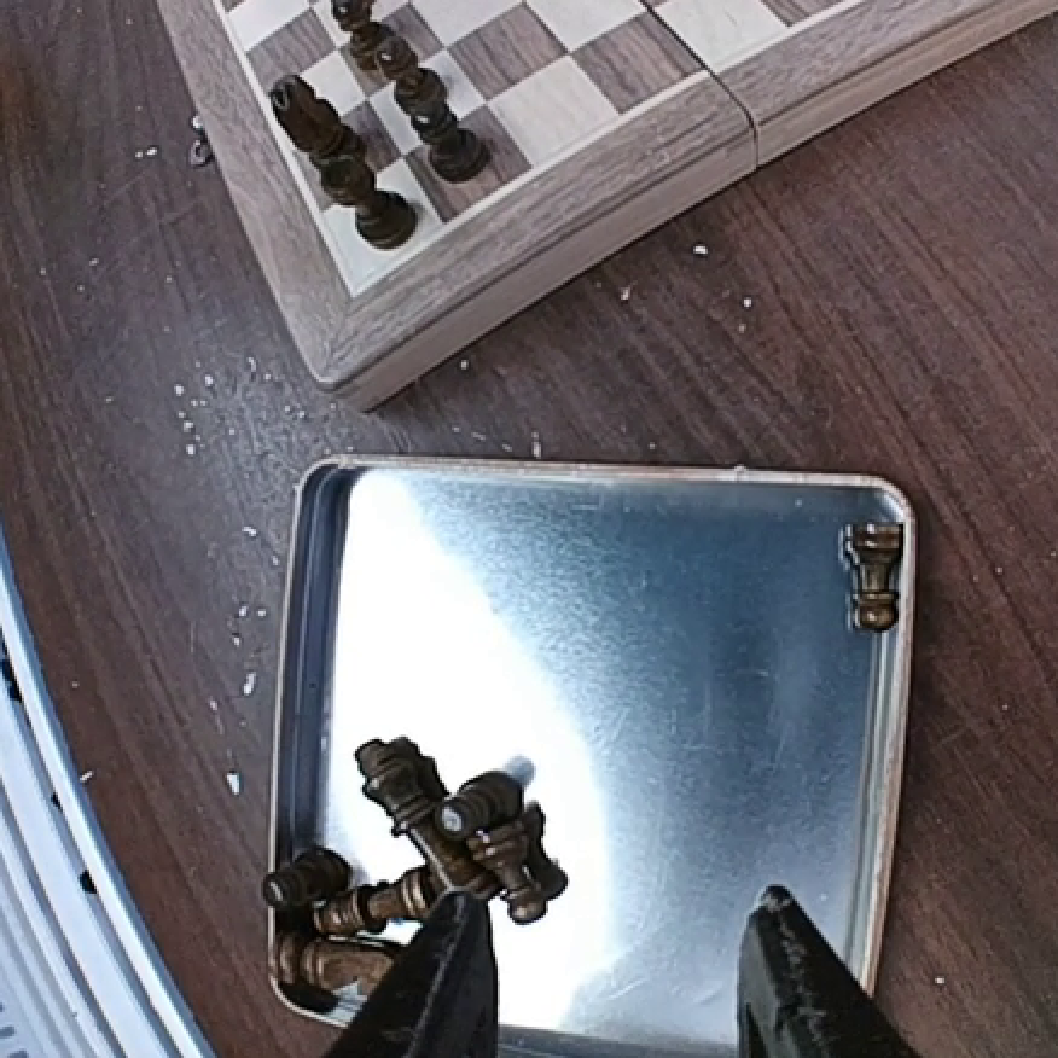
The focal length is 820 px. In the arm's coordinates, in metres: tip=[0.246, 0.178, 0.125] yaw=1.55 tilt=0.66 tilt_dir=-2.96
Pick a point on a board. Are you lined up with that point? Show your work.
Board: at (629, 56)
Spot straight below the gripper: (683, 794)
Gap right in the picture ≈ -0.004 m
Gap up in the picture ≈ 0.205 m
Picture right, in the arm's axes = (cos(yaw), sin(yaw)) = (cos(1.55), sin(1.55)) = (0.021, 1.000)
Picture up, in the arm's axes = (-sin(yaw), cos(yaw)) = (-1.000, 0.021)
Move = gap right × picture right + gap up × picture up = -0.004 × (0.021, 1.000) + 0.205 × (-1.000, 0.021) = (-0.205, 0.000) m
Goal = tip + move = (0.246, 0.178) + (-0.205, 0.000) = (0.041, 0.178) m
Length of the move = √((-0.205)² + 0.000²) = 0.205 m
Lined up (within 0.02 m)? 0.205 ≥ 0.02, so no
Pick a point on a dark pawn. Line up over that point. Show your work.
Dark pawn: at (457, 155)
Spot straight below the gripper: (683, 794)
Gap right in the picture ≈ -0.053 m
Gap up in the picture ≈ 0.171 m
Picture right, in the arm's axes = (cos(yaw), sin(yaw)) = (cos(1.55), sin(1.55)) = (0.021, 1.000)
Picture up, in the arm's axes = (-sin(yaw), cos(yaw)) = (-1.000, 0.021)
Move = gap right × picture right + gap up × picture up = -0.053 × (0.021, 1.000) + 0.171 × (-1.000, 0.021) = (-0.172, -0.049) m
Goal = tip + move = (0.246, 0.178) + (-0.172, -0.049) = (0.074, 0.129) m
Length of the move = √((-0.172)² + (-0.049)²) = 0.179 m
Lined up to begin with (within 0.02 m)? 0.179 ≥ 0.02, so no
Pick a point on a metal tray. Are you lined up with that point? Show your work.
Metal tray: at (634, 636)
Spot straight below the gripper: (683, 794)
Gap right in the picture ≈ -0.012 m
Gap up in the picture ≈ 0.042 m
Picture right, in the arm's axes = (cos(yaw), sin(yaw)) = (cos(1.55), sin(1.55)) = (0.021, 1.000)
Picture up, in the arm's axes = (-sin(yaw), cos(yaw)) = (-1.000, 0.021)
Move = gap right × picture right + gap up × picture up = -0.012 × (0.021, 1.000) + 0.042 × (-1.000, 0.021) = (-0.042, -0.011) m
Goal = tip + move = (0.246, 0.178) + (-0.042, -0.011) = (0.204, 0.167) m
Length of the move = √((-0.042)² + (-0.011)²) = 0.043 m
Lined up (within 0.02 m)? 0.043 ≥ 0.02, so no
